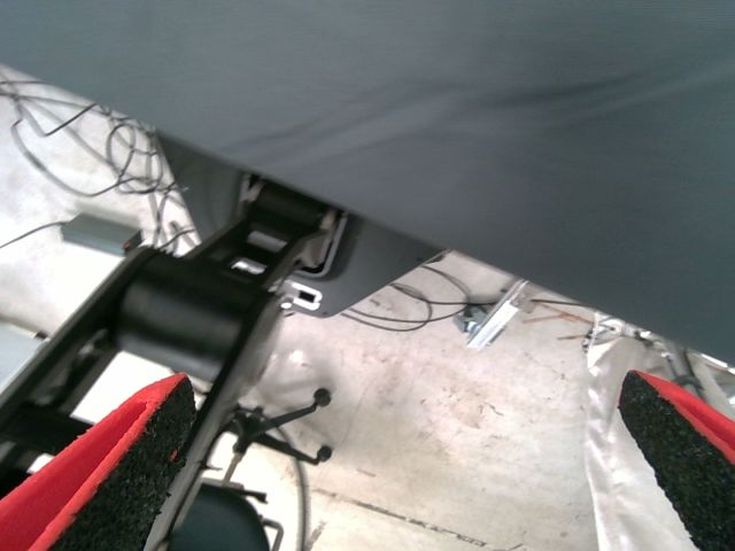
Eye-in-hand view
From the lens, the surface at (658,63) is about 13.8 cm away.
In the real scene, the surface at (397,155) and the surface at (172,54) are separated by 9.5 cm, point to point.
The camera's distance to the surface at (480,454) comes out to 190.0 cm.
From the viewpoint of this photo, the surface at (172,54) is 16.9 cm away.
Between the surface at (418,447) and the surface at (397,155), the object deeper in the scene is the surface at (418,447).
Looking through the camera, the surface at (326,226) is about 85.0 cm away.
